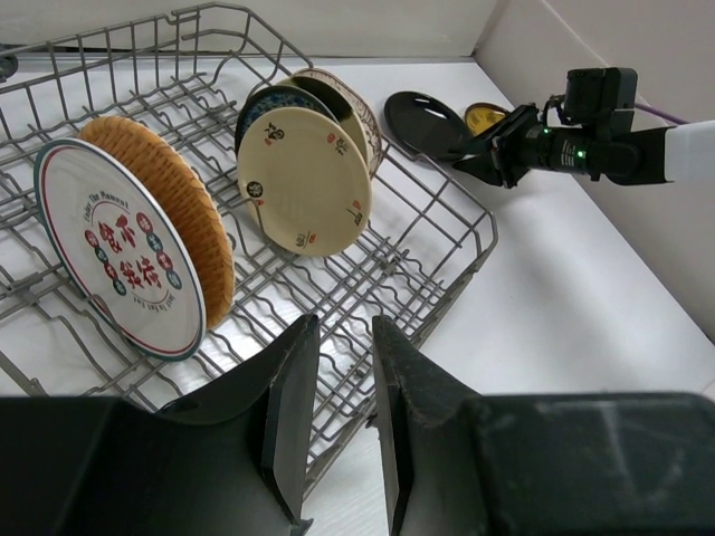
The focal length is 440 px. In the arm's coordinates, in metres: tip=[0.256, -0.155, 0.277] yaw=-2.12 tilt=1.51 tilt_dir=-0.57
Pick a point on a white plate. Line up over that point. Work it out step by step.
White plate: at (117, 245)
Where the gripper would land: (245, 472)
Error right in the picture ≈ -0.126 m
Error up in the picture ≈ 0.131 m
Picture right, in the arm's axes = (cos(yaw), sin(yaw)) = (cos(-2.12), sin(-2.12)) = (-0.522, -0.853)
Picture up, in the arm's axes = (-sin(yaw), cos(yaw)) = (0.853, -0.522)
Move = error right × picture right + error up × picture up = -0.126 × (-0.522, -0.853) + 0.131 × (0.853, -0.522) = (0.178, 0.039) m
New position = tip + move = (0.256, -0.155) + (0.178, 0.039) = (0.434, -0.116) m
Distance to move = √(0.178² + 0.039²) = 0.182 m
Lined up before moving (within 0.02 m)? 0.182 ≥ 0.02, so no
